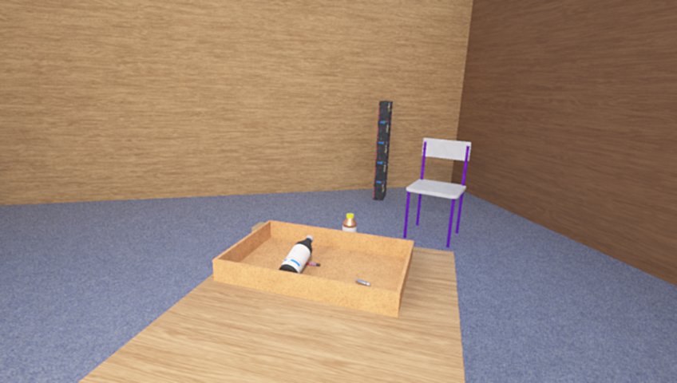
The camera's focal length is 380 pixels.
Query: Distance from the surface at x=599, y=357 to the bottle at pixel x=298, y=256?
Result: 172.5 cm
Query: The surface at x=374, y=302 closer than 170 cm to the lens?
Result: yes
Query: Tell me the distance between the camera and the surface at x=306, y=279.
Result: 112.1 cm
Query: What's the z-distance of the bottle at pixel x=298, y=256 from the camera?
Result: 124.1 cm
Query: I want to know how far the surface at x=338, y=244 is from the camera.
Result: 149.9 cm
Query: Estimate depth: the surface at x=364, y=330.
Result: 100.1 cm
